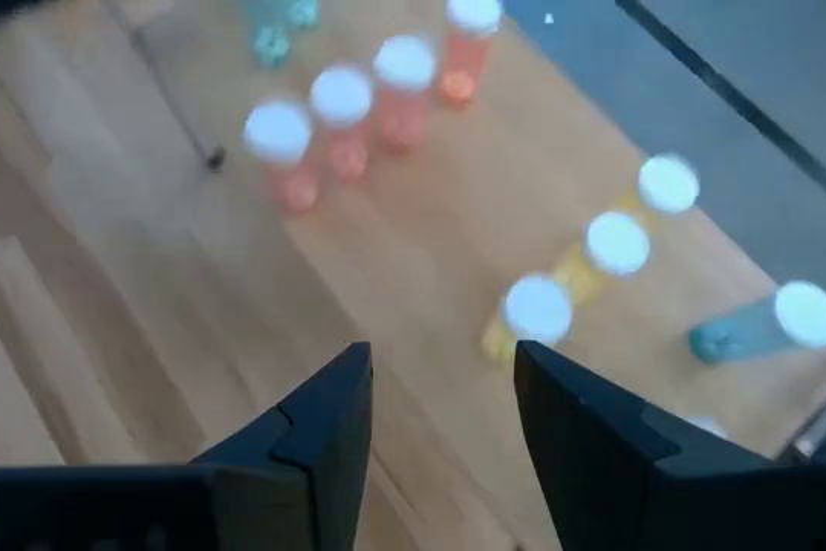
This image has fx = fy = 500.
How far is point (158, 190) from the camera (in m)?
0.423
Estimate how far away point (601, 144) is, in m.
0.295
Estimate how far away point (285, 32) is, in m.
0.303
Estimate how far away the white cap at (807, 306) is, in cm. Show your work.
True span ≈ 2.7 cm
Edge pixels: (807, 282), (807, 346)
Apparent span = 346 - 282 = 64 px
Depth = focal length × true span / apparent span = 500 × 2.7 / 64 = 21.1 cm
